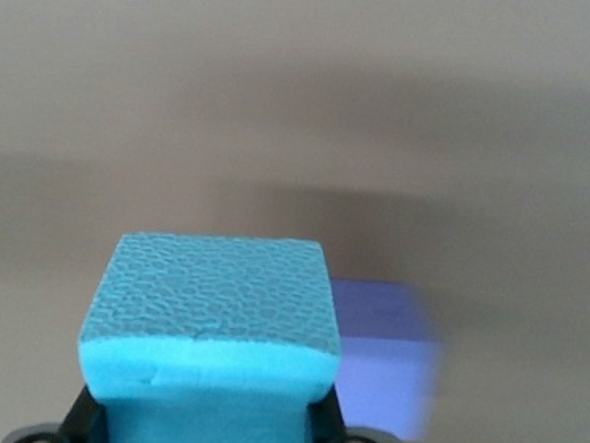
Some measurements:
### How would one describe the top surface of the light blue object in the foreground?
Textured, with a pebbled pattern

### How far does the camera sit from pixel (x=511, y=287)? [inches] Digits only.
14.4

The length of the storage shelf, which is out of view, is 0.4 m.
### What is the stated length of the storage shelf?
0.4 m

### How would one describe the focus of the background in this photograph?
The background is noticeably blurred, whereas the foreground is comparatively sharp.

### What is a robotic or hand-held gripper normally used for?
Grasping and holding objects

